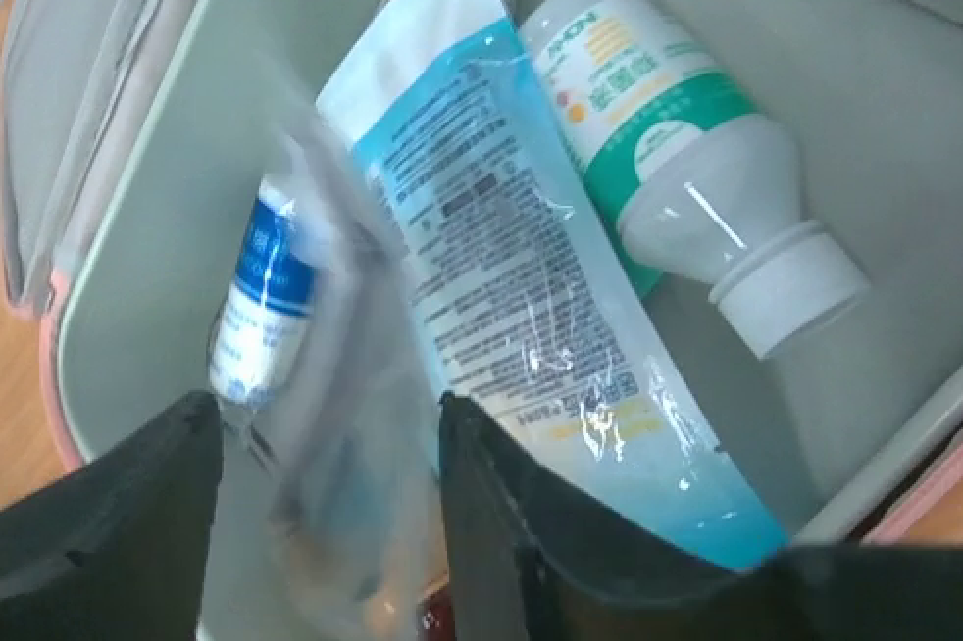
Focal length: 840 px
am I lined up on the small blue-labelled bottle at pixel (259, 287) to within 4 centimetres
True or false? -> False
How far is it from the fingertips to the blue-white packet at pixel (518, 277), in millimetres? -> Around 89 millimetres
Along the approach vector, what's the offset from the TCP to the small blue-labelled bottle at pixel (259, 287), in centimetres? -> Around 10.9 centimetres
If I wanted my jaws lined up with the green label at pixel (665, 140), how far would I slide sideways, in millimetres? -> Right: 75 millimetres
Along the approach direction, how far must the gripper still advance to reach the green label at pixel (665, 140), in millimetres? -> Around 71 millimetres
